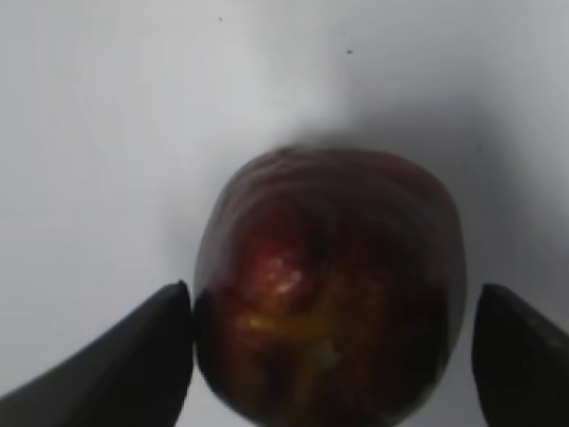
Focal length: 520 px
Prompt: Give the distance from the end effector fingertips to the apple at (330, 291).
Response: 31 mm

